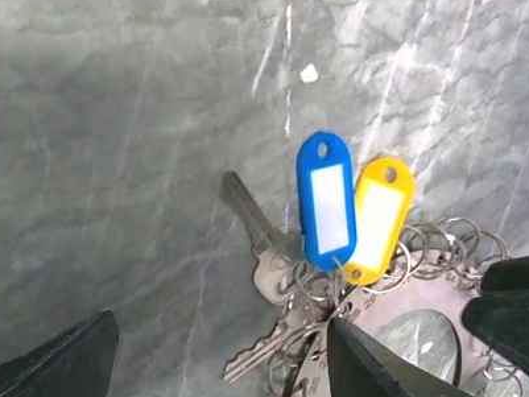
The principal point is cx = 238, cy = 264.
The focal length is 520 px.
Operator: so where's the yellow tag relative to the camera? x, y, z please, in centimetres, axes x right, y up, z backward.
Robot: (5.5, 2.7, -19.2)
